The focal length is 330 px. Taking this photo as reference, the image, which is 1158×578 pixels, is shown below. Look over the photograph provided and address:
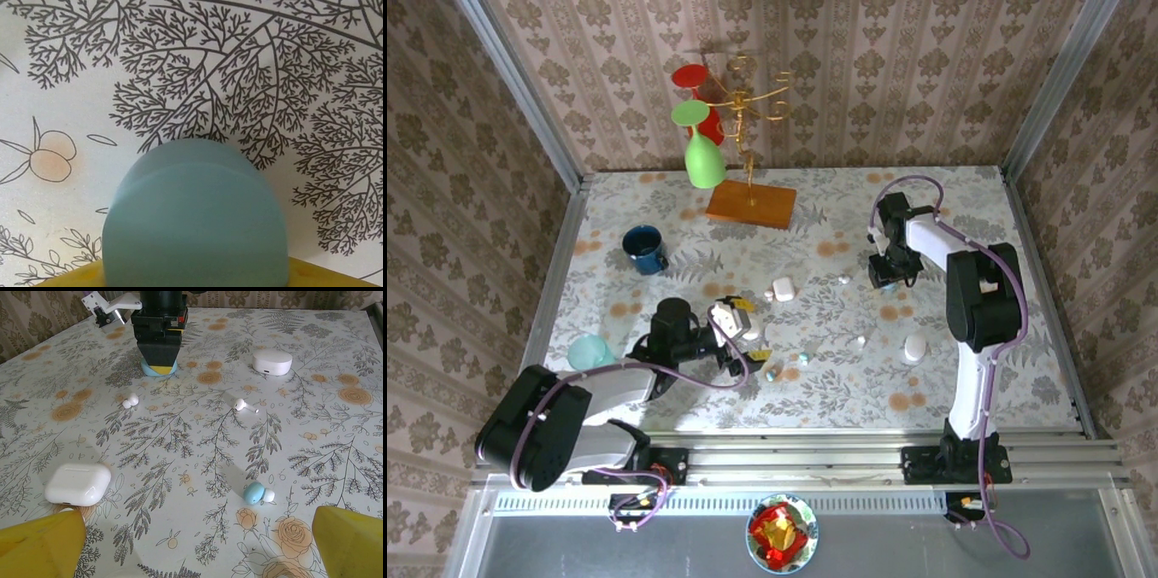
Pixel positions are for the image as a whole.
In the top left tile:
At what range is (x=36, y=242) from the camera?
0.10 metres

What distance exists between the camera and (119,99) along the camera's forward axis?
0.274 ft

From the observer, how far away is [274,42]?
3.15 inches

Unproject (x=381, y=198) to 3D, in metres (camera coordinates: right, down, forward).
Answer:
(0.054, 0.016, 0.094)

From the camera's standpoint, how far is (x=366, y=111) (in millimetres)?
86

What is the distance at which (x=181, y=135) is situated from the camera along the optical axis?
0.09 metres

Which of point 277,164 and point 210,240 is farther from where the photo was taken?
point 277,164

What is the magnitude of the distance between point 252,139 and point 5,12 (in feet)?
0.22

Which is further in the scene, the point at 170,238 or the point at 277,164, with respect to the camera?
the point at 277,164

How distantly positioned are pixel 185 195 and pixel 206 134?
2.5 cm

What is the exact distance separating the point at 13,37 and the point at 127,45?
0.03 meters

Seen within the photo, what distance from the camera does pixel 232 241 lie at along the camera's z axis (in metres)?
0.07

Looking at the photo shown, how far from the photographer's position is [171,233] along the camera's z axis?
67 mm

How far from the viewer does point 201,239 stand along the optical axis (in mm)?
67

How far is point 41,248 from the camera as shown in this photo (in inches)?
3.80

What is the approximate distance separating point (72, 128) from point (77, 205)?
2.2 centimetres

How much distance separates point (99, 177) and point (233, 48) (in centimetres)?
4.9

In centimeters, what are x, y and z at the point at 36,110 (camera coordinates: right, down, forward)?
(-3.9, -0.8, 8.4)

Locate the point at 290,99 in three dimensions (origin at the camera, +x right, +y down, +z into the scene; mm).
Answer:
(25, -11, 84)

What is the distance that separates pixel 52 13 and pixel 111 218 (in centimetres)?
4.9
